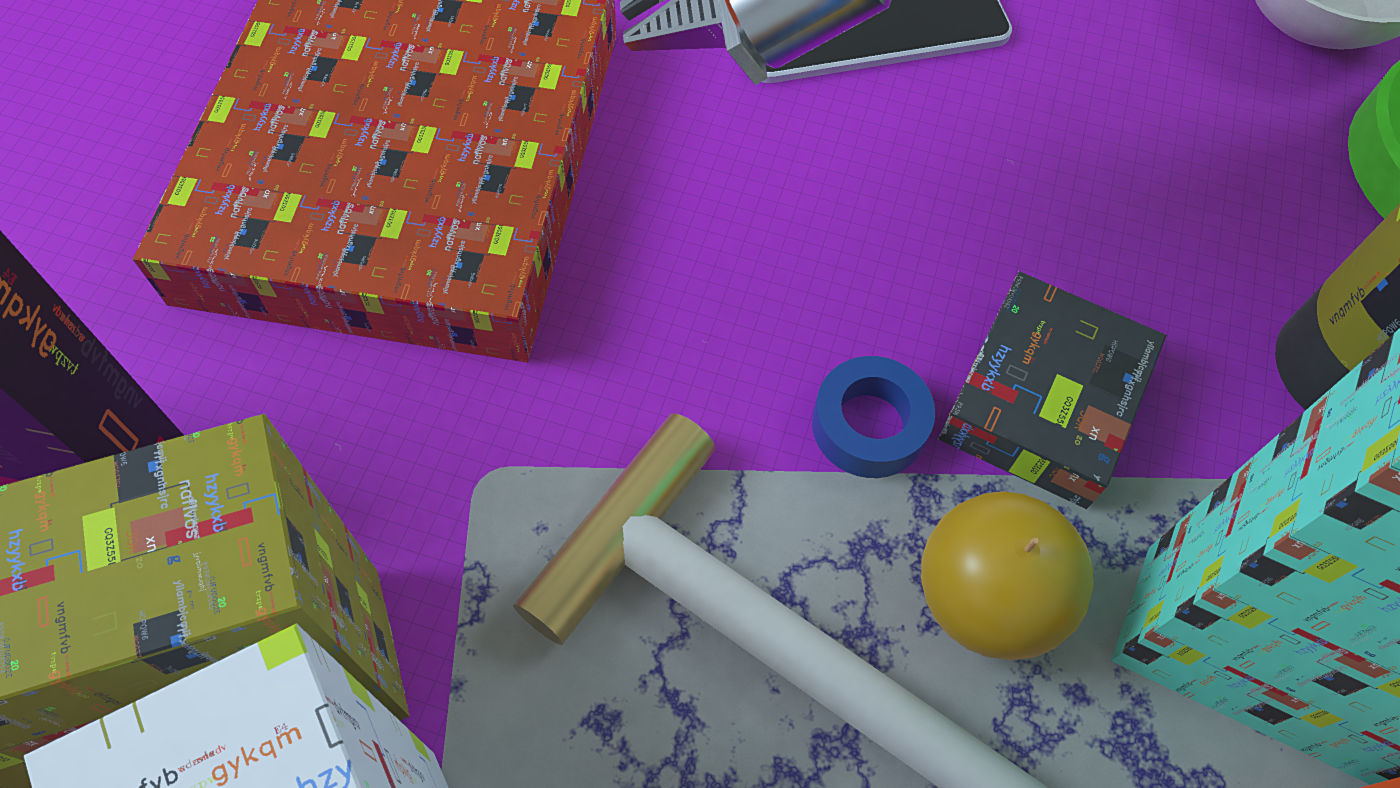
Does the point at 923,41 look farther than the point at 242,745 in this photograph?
Yes

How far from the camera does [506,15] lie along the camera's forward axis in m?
0.59

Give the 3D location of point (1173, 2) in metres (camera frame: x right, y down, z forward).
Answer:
(0.282, -0.234, 0.663)

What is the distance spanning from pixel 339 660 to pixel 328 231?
0.23 metres

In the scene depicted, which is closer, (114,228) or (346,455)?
(346,455)

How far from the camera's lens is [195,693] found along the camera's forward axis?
10.79 inches

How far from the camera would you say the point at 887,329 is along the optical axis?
0.55 meters

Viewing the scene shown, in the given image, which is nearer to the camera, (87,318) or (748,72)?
(748,72)

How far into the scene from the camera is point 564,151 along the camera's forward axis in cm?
54.6

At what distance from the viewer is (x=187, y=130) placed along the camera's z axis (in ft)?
1.96

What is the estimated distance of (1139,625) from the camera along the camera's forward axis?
1.508 ft

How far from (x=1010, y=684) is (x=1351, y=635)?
14.0cm

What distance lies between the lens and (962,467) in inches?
20.44

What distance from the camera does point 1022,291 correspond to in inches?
20.86

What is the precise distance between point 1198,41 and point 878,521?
36.7cm

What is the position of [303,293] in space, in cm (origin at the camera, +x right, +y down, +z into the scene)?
(-18.3, -4.6, 51.3)

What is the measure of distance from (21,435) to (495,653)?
0.650 ft
